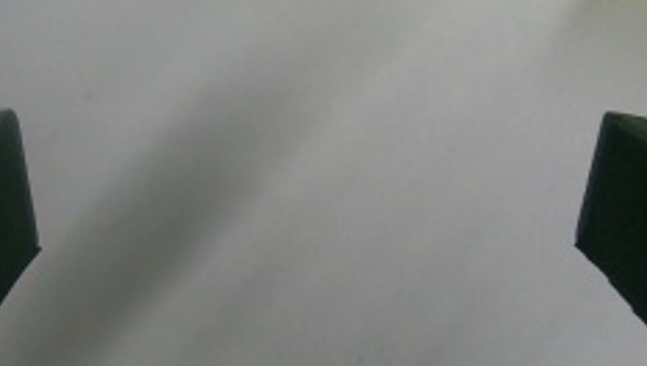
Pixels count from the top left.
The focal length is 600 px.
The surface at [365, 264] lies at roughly 0.17 meters from the camera.
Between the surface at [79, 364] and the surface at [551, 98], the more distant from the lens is the surface at [551, 98].
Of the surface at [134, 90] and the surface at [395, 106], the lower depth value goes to the surface at [134, 90].
